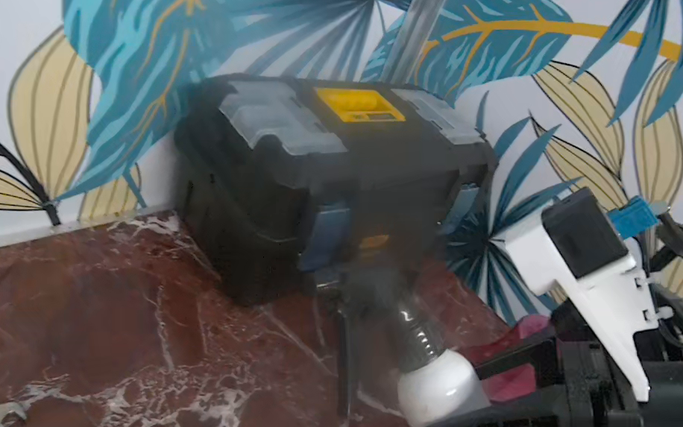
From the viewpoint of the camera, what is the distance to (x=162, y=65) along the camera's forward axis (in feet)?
1.820

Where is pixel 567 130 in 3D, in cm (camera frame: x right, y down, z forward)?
(30.5, -10.3, 72.3)

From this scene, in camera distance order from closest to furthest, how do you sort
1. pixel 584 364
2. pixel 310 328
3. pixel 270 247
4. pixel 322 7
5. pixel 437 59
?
pixel 584 364, pixel 270 247, pixel 310 328, pixel 322 7, pixel 437 59

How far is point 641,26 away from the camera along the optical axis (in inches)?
25.67

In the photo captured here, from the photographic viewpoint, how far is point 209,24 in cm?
57.1

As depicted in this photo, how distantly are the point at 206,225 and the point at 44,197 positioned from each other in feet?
0.587

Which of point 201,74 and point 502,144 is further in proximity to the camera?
point 502,144

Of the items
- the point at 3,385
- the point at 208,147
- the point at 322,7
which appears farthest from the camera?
the point at 322,7

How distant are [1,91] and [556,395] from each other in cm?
49.9

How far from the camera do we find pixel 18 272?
0.474 metres

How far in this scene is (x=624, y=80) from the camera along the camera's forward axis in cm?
67.1

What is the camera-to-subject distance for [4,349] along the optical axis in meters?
0.410

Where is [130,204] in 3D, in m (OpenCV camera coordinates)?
(-0.274, -0.010, 0.628)

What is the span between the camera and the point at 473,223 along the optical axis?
0.835 m

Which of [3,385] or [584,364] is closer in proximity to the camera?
[584,364]

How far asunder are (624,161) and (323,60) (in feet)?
1.382

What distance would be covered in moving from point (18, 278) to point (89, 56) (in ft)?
0.714

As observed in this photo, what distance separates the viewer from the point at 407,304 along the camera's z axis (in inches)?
11.47

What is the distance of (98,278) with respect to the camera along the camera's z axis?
0.508m

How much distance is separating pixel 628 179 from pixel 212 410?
580 mm

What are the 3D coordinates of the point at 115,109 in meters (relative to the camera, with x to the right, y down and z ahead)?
(-0.251, -0.106, 0.542)

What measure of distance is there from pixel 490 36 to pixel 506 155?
16.3 cm

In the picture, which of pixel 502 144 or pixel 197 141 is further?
pixel 502 144
